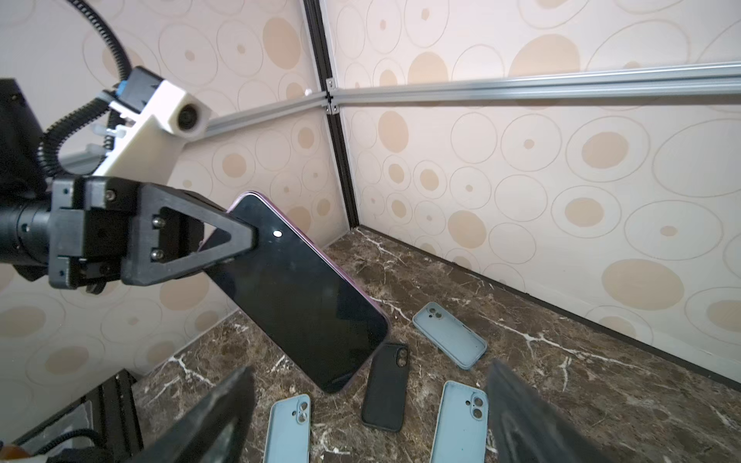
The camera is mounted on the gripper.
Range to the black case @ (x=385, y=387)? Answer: About 48.4 cm.
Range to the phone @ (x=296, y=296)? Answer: About 19.0 cm.
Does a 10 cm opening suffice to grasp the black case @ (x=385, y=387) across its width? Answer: Yes.
